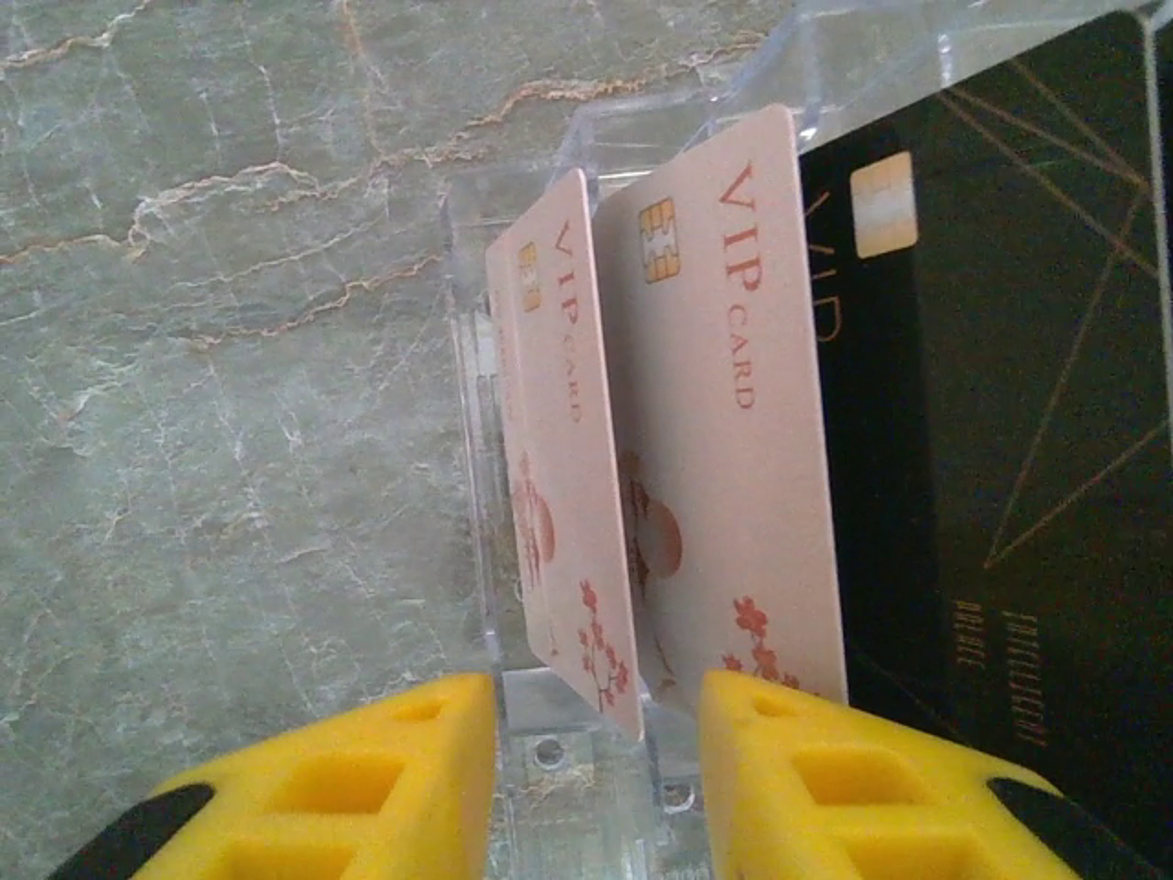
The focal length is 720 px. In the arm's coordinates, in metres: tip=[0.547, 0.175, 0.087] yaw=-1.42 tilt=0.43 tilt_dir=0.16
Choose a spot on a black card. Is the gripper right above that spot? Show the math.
Black card: pixel (999, 404)
Where the gripper would land: (596, 666)
Gap right in the picture ≈ 0.038 m
Gap up in the picture ≈ 0.039 m
Picture right, in the arm's axes = (cos(yaw), sin(yaw)) = (cos(-1.42), sin(-1.42)) = (0.150, -0.989)
Picture up, in the arm's axes = (-sin(yaw), cos(yaw)) = (0.989, 0.150)
Move = gap right × picture right + gap up × picture up = 0.038 × (0.150, -0.989) + 0.039 × (0.989, 0.150) = (0.044, -0.032) m
Target = tip + move = (0.547, 0.175) + (0.044, -0.032) = (0.591, 0.143) m
Distance to move = √(0.044² + (-0.032)²) = 0.054 m
Lined up (within 0.02 m)? 0.054 ≥ 0.02, so no
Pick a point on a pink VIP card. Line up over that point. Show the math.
Pink VIP card: pixel (559, 477)
Where the gripper would land: (596, 666)
Gap right in the picture ≈ -0.006 m
Gap up in the picture ≈ 0.027 m
Picture right, in the arm's axes = (cos(yaw), sin(yaw)) = (cos(-1.42), sin(-1.42)) = (0.150, -0.989)
Picture up, in the arm's axes = (-sin(yaw), cos(yaw)) = (0.989, 0.150)
Move = gap right × picture right + gap up × picture up = -0.006 × (0.150, -0.989) + 0.027 × (0.989, 0.150) = (0.026, 0.010) m
Target = tip + move = (0.547, 0.175) + (0.026, 0.010) = (0.573, 0.185) m
Distance to move = √(0.026² + 0.010²) = 0.028 m
Lined up before the move (within 0.02 m)? 0.028 ≥ 0.02, so no
